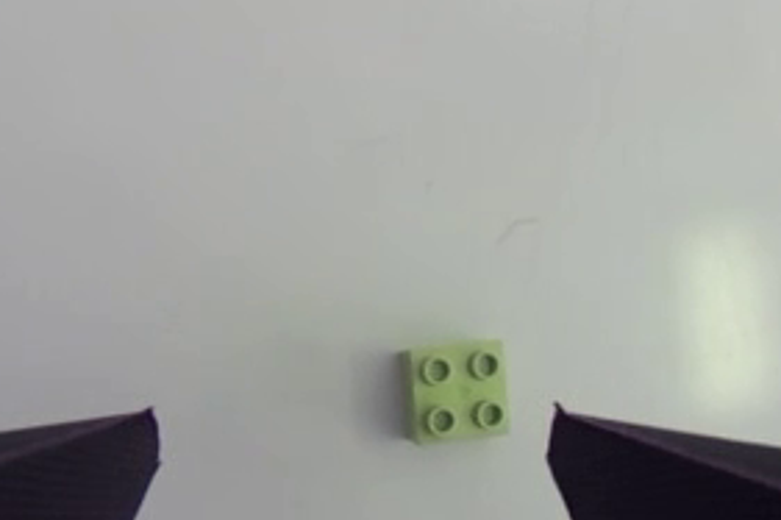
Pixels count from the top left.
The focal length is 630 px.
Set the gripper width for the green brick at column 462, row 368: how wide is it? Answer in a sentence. My estimate is 3.1 centimeters.
